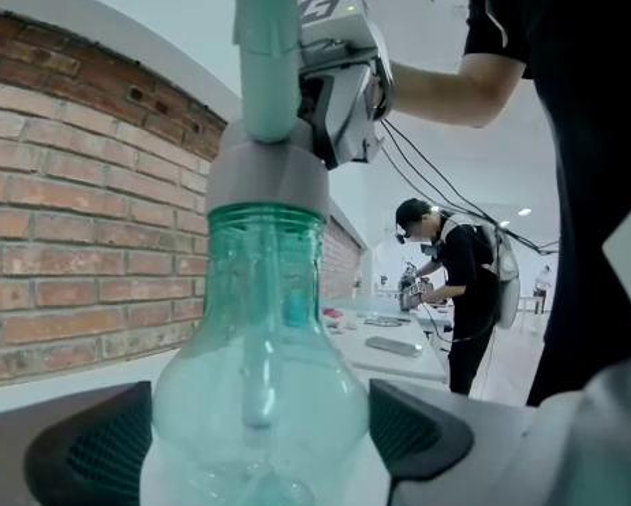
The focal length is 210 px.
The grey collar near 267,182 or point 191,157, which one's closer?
The grey collar near 267,182 is closest.
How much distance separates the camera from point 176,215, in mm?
Maybe 438 mm.
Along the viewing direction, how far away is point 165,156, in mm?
Close to 407 mm.
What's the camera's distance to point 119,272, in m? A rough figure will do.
It's 0.29 m away.
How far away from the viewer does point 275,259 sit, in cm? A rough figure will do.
8 cm or so.
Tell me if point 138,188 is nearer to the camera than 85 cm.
Yep.
